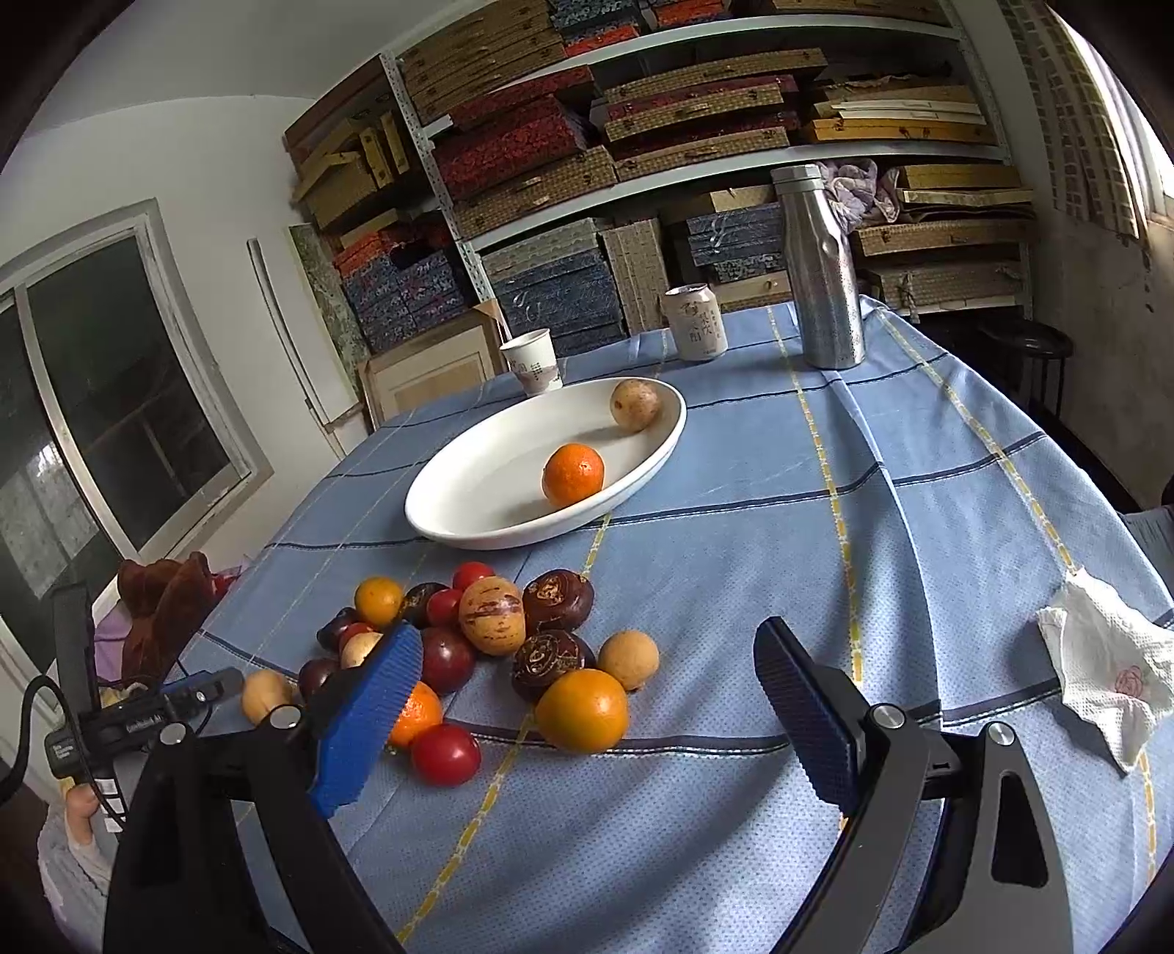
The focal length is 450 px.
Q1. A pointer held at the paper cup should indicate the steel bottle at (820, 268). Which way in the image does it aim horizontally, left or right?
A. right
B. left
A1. A

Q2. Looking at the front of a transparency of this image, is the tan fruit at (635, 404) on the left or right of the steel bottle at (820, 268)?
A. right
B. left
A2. B

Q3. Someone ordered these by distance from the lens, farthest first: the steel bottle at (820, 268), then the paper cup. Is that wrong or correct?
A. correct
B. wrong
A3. B

